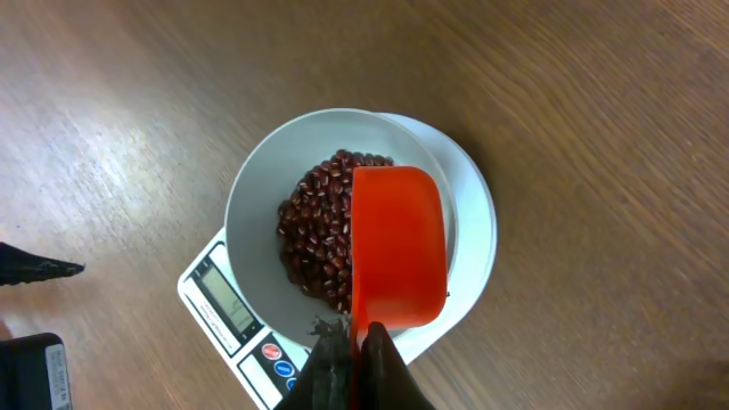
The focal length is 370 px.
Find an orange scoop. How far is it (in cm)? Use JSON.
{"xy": [399, 229], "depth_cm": 10.9}
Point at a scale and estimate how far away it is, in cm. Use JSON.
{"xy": [264, 358], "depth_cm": 26.0}
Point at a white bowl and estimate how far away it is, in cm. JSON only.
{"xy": [325, 131], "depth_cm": 20.4}
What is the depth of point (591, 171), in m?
0.232
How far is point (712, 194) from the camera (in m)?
0.216
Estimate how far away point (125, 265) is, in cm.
31.6
